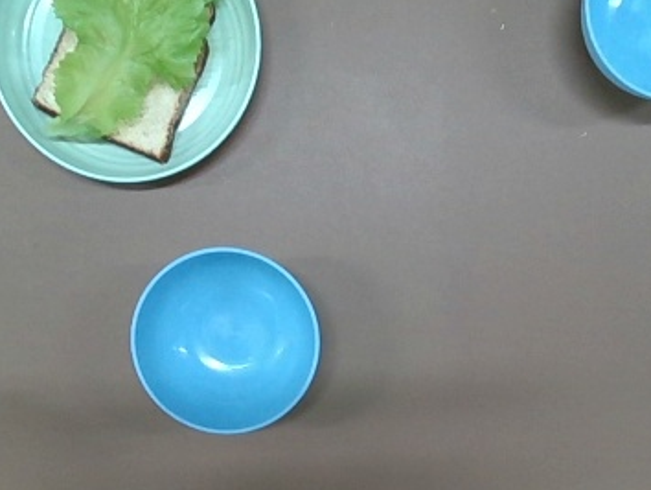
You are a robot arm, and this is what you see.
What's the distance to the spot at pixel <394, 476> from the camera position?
Estimated at 0.558 m.

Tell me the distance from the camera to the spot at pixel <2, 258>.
Its depth is about 0.560 m.

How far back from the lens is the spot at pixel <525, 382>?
0.557 m.

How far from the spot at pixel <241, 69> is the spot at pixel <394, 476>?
They're about 0.337 m apart.

